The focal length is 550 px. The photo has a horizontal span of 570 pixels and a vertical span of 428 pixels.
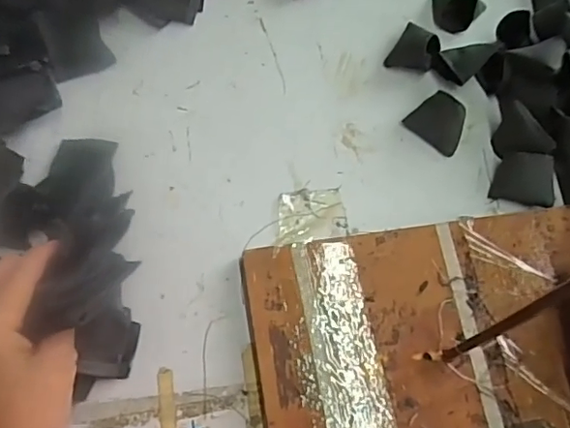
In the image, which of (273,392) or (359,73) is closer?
(273,392)

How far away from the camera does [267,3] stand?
461 millimetres

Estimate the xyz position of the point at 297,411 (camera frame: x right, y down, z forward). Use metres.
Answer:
(0.008, 0.118, 0.328)

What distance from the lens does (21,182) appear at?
375 millimetres

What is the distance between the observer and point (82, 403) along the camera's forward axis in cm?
33.4

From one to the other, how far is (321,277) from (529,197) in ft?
0.537

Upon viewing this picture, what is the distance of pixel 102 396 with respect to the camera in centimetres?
33.7

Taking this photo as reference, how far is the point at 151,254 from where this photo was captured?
37.2 centimetres

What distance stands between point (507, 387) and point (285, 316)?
14.5 centimetres

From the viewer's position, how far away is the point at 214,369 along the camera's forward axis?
0.349 metres

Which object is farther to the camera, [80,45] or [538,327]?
[80,45]

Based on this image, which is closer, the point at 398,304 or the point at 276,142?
the point at 398,304

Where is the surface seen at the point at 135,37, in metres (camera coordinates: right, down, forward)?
(-0.117, -0.138, 0.438)

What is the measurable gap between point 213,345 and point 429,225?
6.54 inches

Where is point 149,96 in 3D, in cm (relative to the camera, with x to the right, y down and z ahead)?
(-10.3, -8.9, 42.2)

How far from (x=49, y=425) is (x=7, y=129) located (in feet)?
0.675

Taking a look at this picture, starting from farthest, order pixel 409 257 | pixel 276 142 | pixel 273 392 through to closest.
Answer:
pixel 276 142
pixel 409 257
pixel 273 392

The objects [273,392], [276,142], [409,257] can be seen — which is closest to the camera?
[273,392]

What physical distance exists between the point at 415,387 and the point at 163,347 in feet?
0.529

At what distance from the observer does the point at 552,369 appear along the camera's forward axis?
343mm

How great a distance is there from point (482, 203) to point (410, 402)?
0.154 m

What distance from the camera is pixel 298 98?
1.402 ft

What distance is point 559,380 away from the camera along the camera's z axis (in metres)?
0.343
